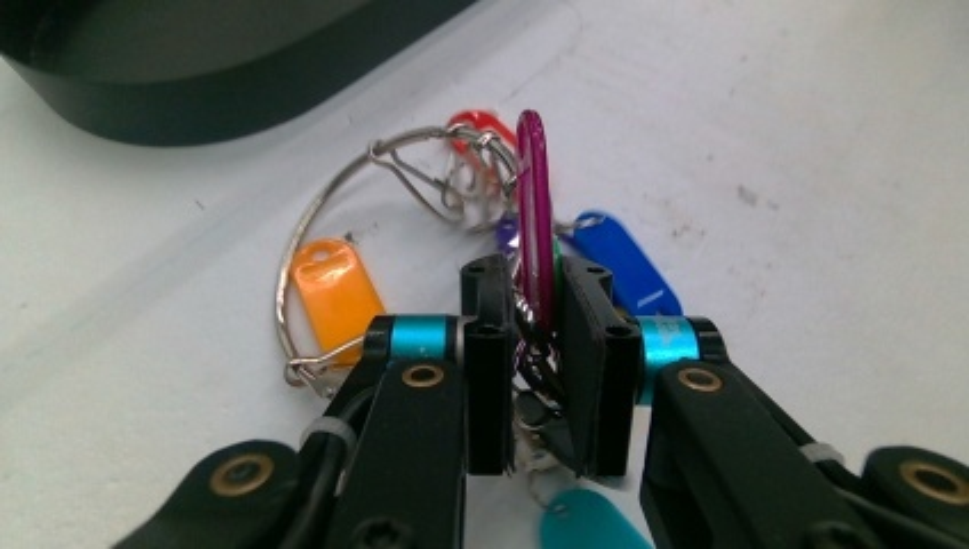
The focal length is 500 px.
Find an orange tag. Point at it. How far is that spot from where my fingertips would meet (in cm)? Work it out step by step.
Where the fingertips would meet: at (526, 307), depth ≈ 11.4 cm
Orange tag: at (341, 300), depth ≈ 15.4 cm
Ahead = object depth - fingertip depth = 15.4 - 11.4 = 4.0 cm
Right of the fingertips ≈ -5.4 cm
Down from the fingertips ≈ 0.1 cm
Distance = sqrt(ahead^2 + right^2 + down^2) = sqrt(4.0^2 + (-5.4)^2 + 0.1^2) = 6.7 cm
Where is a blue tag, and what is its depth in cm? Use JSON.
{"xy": [604, 243], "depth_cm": 16.3}
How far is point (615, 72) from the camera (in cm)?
21.9
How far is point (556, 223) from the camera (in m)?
0.176
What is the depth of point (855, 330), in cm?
15.9
